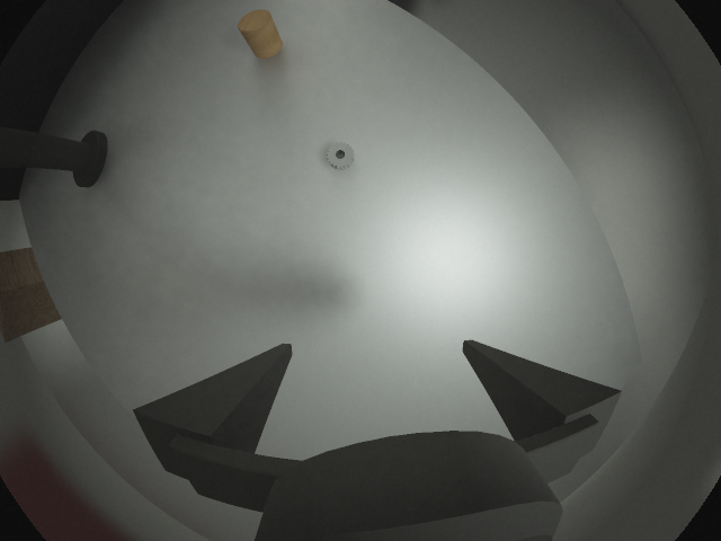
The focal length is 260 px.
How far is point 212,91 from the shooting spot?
216mm

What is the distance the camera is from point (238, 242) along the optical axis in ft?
0.806

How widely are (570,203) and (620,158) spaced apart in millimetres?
1901

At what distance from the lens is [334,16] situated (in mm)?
202

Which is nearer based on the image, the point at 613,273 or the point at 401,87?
the point at 401,87

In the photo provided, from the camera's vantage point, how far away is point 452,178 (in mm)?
238

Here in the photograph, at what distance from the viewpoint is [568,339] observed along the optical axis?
270 millimetres

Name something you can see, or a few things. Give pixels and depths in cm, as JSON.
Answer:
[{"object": "cylinder", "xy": [260, 33], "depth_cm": 16.6}, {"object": "gear", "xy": [337, 151], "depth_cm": 22.2}]

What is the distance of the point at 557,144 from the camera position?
1.037 meters

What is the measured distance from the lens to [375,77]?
0.219 m

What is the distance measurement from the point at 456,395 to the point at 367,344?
135 millimetres

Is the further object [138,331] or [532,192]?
[138,331]

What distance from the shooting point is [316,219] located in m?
0.243

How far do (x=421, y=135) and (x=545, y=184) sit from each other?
160 millimetres

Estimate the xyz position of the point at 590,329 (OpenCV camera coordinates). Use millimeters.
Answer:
(344, 88, 270)

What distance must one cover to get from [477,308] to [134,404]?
55.8 cm

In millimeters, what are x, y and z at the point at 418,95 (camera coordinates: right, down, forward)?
(61, -184, 223)

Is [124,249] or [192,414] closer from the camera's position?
[192,414]
